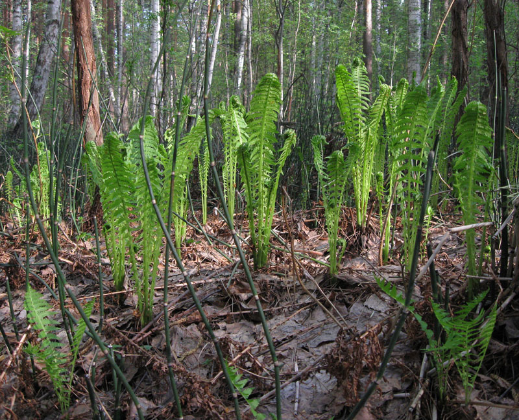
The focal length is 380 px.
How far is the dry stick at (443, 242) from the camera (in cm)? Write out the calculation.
Endpoints: (414, 281), (492, 222)
Real size ≈ 19.7 cm
Apparent size = sqrt((492 - 414)^2 + (281 - 222)^2) = 98 px
Distance from the camera = focal length * real size / apparent size = 380 * 19.7 / 98 = 76.4 cm
